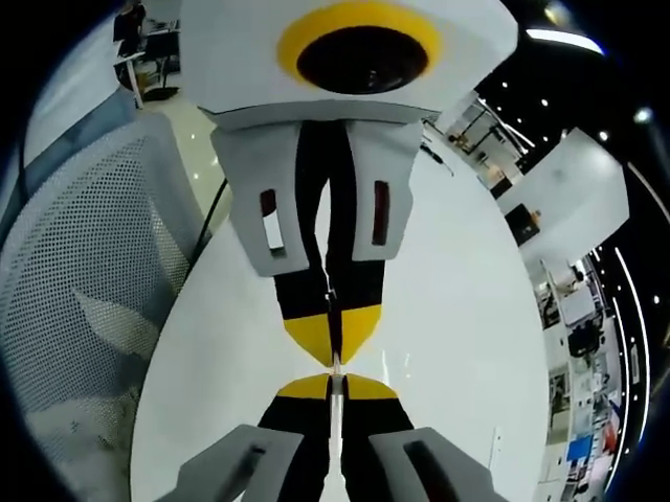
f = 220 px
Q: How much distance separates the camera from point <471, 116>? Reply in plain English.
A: Point <471, 116> has a depth from the camera of 3770 mm.
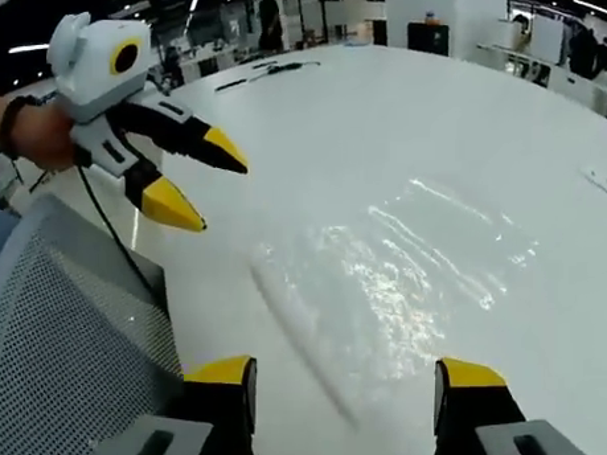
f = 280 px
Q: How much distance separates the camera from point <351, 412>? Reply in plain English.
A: Point <351, 412> has a depth from the camera of 151 mm.
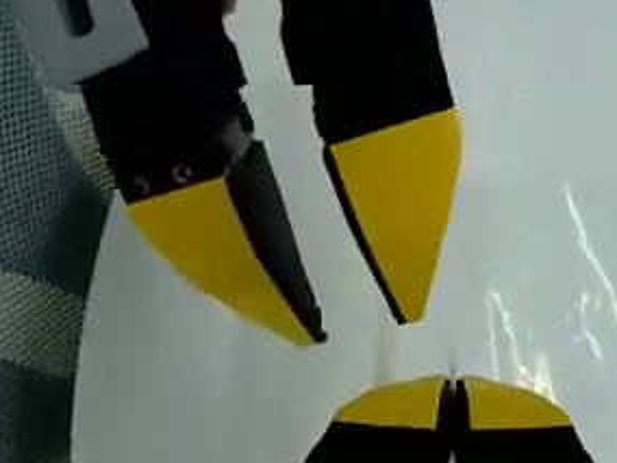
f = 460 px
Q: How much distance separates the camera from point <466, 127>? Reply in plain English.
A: Point <466, 127> has a depth from the camera of 254 mm.
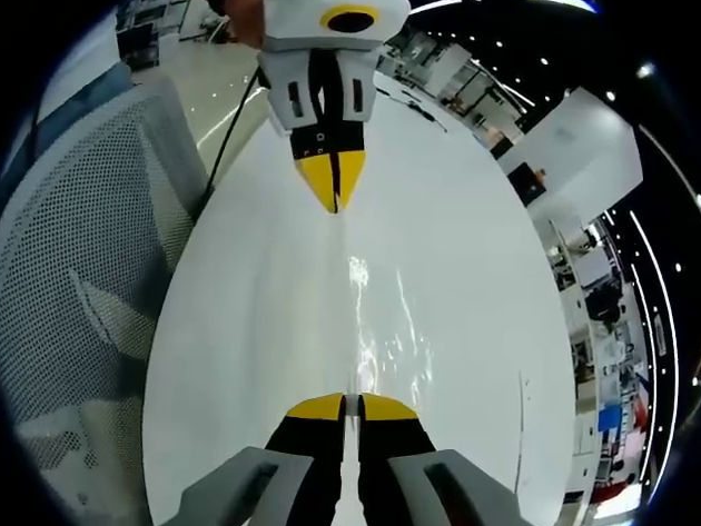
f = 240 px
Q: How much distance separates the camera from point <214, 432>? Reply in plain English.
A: Point <214, 432> has a depth from the camera of 132 mm.
